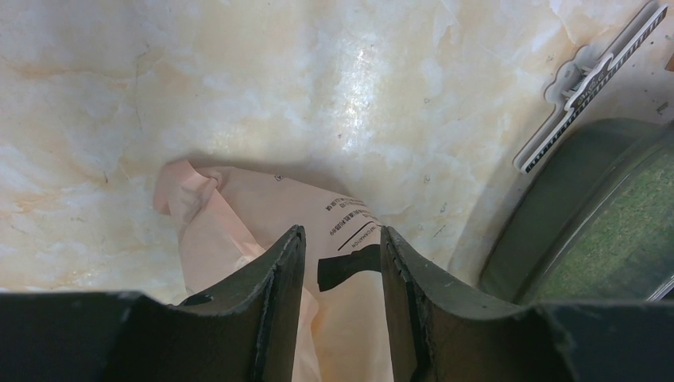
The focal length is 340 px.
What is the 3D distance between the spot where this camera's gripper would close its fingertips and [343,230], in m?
0.038

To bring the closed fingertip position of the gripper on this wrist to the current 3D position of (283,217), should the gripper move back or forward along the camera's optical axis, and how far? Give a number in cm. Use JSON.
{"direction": "forward", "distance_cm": 4.3}

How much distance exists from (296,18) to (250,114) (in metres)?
0.058

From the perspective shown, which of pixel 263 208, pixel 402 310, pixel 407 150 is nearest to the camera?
pixel 402 310

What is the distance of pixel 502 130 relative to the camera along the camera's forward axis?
26.6 centimetres

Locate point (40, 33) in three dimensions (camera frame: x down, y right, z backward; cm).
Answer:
(-7.0, -13.4, -15.1)

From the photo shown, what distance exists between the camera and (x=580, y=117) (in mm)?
283

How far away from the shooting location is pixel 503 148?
0.276 m

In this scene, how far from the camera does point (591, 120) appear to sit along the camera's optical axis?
0.290 metres

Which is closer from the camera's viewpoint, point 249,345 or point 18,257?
point 249,345

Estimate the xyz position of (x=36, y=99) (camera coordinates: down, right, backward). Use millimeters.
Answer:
(-44, -146, -162)

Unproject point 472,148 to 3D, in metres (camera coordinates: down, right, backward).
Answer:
(-0.033, 0.101, -0.266)

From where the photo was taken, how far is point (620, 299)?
23.3 cm

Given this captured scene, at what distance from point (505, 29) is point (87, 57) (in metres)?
0.239

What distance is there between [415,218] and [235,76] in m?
0.176

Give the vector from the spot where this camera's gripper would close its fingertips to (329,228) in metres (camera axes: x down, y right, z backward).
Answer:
(0.001, -0.007, -0.040)

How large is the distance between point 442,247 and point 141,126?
25.4 cm

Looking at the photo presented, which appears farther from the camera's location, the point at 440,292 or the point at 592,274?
the point at 592,274

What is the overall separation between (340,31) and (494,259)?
25.6cm

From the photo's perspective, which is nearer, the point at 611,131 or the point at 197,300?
the point at 197,300

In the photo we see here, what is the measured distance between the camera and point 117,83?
17.0cm

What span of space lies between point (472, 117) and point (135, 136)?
0.718 feet

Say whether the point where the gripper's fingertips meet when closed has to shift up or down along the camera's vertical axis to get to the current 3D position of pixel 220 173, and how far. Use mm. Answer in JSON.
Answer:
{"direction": "up", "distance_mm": 29}

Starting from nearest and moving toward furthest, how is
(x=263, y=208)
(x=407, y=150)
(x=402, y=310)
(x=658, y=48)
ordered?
1. (x=402, y=310)
2. (x=263, y=208)
3. (x=407, y=150)
4. (x=658, y=48)

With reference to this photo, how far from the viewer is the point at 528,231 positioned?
294 millimetres

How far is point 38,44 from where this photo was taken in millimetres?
153

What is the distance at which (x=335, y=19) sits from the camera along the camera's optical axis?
18.7cm
